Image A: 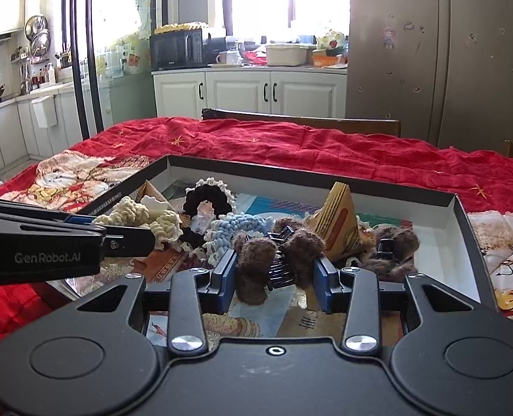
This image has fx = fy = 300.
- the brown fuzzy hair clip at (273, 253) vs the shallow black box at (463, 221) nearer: The brown fuzzy hair clip.
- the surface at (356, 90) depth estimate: 117.1 centimetres.
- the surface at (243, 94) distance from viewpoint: 173.2 centimetres.
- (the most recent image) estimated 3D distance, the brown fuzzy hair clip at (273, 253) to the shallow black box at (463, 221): 18.0 centimetres.
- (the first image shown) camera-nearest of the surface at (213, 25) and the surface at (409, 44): The surface at (409, 44).
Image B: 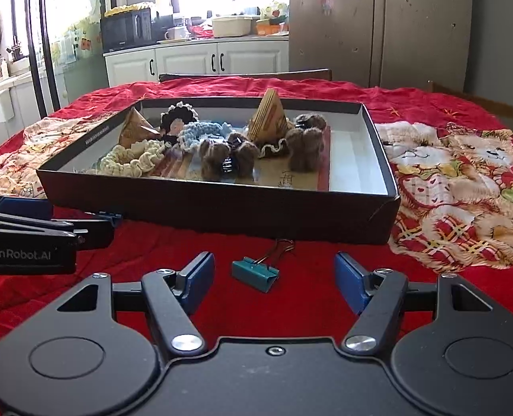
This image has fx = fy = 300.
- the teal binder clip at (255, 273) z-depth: 17.4 centimetres.
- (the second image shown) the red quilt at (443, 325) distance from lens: 5.6 centimetres.
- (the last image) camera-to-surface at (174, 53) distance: 168.2 centimetres.
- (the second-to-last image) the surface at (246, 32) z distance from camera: 194.6 centimetres.
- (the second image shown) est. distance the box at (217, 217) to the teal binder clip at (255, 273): 5.5 centimetres.
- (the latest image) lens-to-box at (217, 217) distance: 20.9 centimetres.
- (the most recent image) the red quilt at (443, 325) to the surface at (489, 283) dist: 14.6 centimetres.
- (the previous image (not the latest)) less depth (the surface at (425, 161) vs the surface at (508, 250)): The surface at (508, 250).
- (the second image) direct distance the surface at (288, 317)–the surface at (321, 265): 4.4 centimetres.
